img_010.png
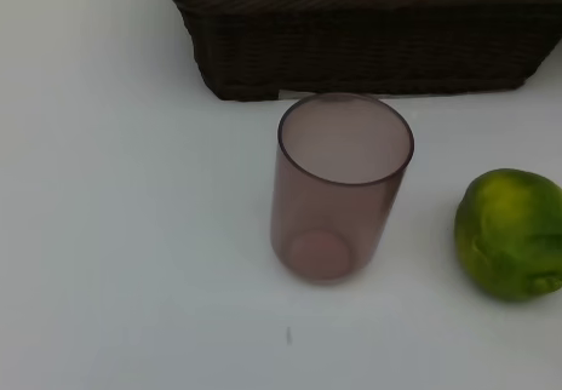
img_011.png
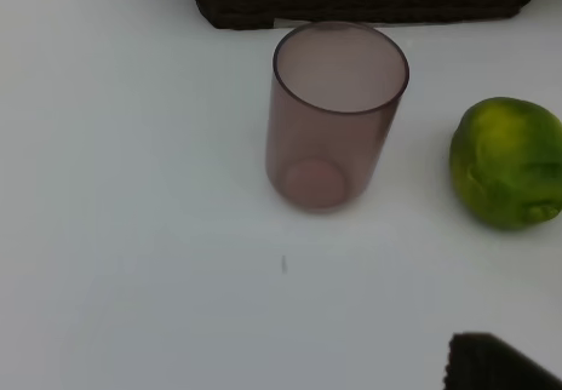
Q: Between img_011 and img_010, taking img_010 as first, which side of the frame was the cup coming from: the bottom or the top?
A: the bottom
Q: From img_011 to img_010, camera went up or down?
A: up
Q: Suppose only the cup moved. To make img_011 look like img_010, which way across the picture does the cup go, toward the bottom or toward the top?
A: toward the bottom
